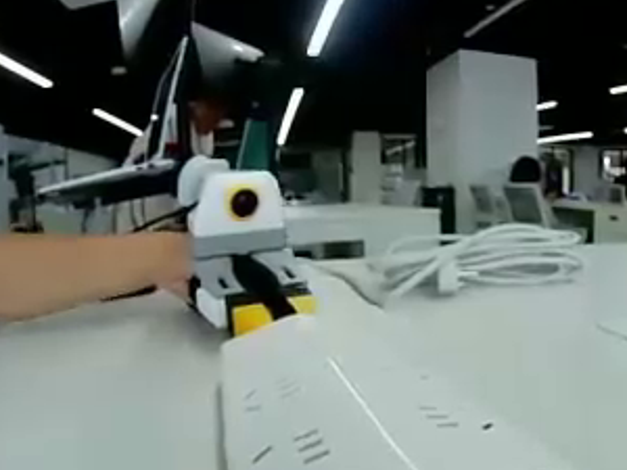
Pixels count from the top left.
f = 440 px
Q: Which is further into the scene, pixel (527, 289) or pixel (460, 128)?
A: pixel (460, 128)
Q: Which is closer: pixel (268, 314), pixel (433, 101)?
A: pixel (268, 314)
Q: Which of pixel (270, 201) and pixel (314, 157) is the camera farther from?
A: pixel (314, 157)
Q: Say how far pixel (314, 157) is from pixel (270, 201). Answer in cm. Roughly is fine. Just the number.
A: 556
Q: Estimate the camera's range to pixel (157, 318). Answer in cm. Roughly is fine. Just the number.
A: 43
Q: Length of the straight line joining pixel (460, 128) and pixel (527, 289), in cm? Roughly is fine. Just the number.
A: 453
